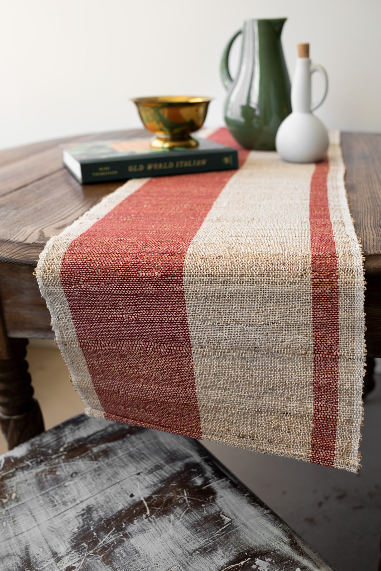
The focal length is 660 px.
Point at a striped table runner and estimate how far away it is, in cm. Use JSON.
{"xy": [219, 305], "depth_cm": 69.5}
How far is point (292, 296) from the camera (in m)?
0.674
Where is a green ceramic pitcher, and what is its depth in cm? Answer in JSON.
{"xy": [257, 85], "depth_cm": 113.4}
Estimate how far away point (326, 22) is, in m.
1.352
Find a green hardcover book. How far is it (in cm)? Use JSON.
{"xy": [143, 160], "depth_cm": 99.0}
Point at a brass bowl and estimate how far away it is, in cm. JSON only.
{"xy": [172, 119], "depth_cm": 103.5}
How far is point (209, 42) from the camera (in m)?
1.468
